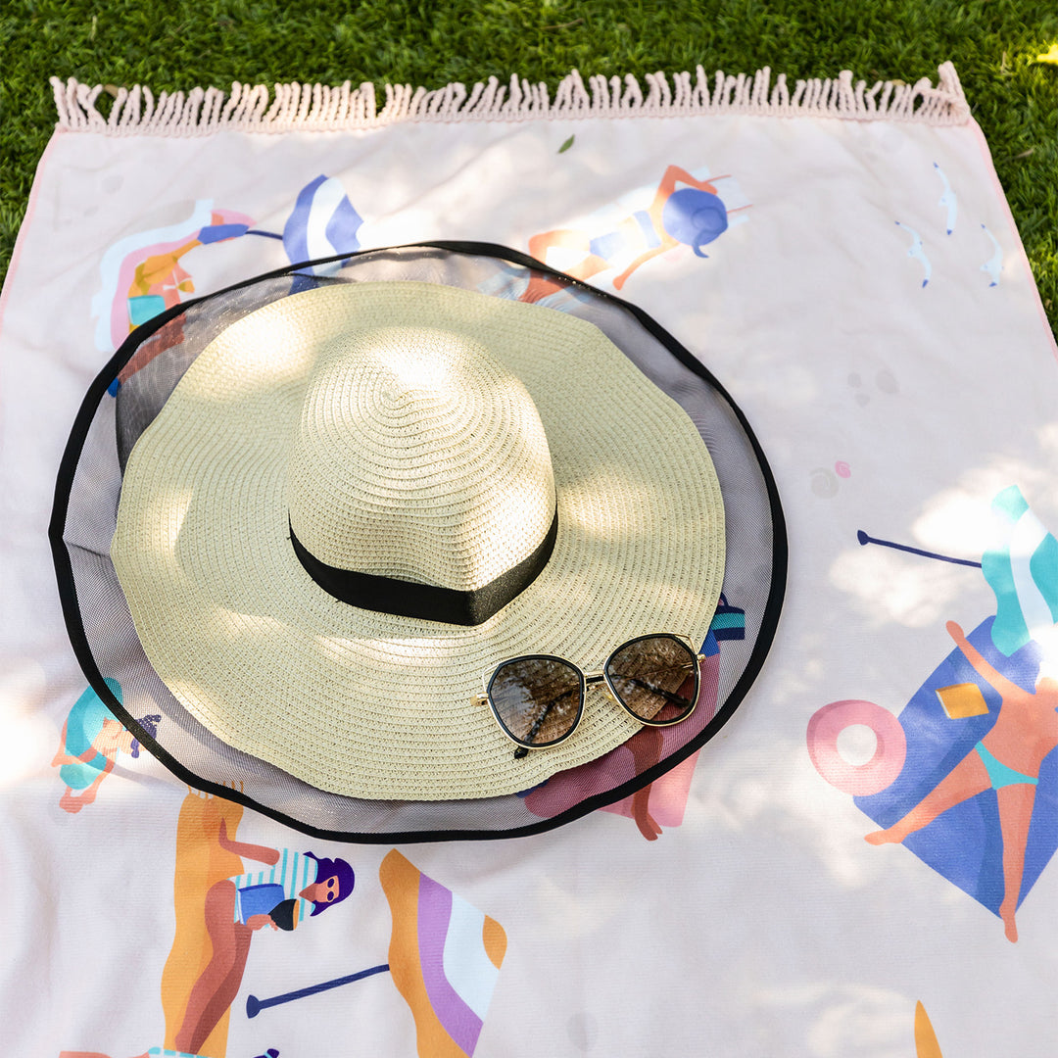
Tip to tip, the sunglasses near (563,690) measures about 6 inches.
The real width of the hat crown near (418,461) is roughly 7 inches.
The hat crown near (418,461) sits 33 inches from the camera.
